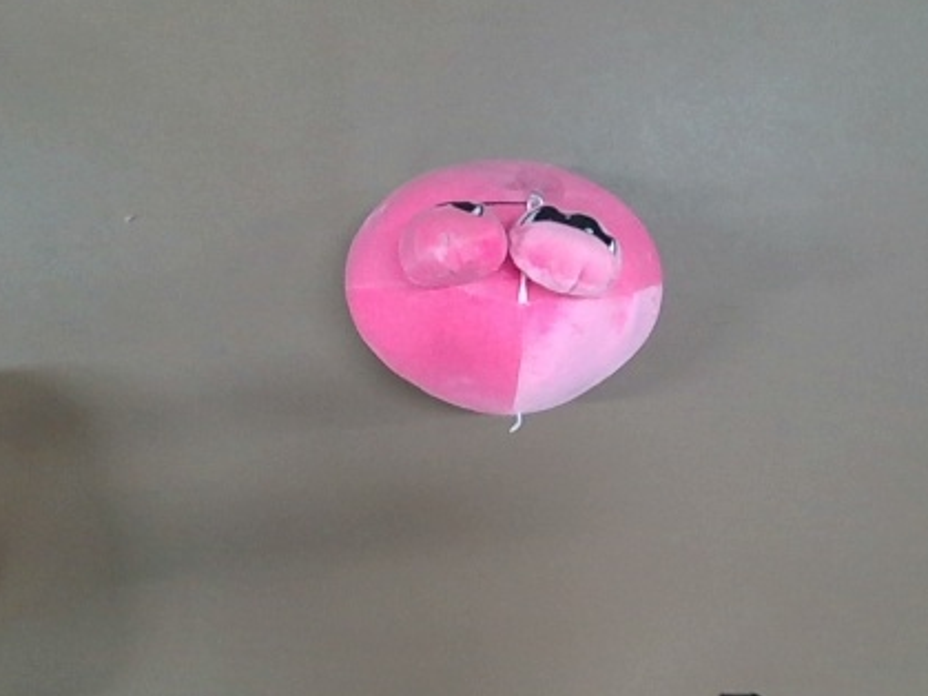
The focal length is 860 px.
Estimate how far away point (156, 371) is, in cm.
60.4
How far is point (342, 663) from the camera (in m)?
0.642
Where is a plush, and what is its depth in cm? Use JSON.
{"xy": [501, 278], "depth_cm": 43.8}
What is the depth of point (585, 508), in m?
0.614
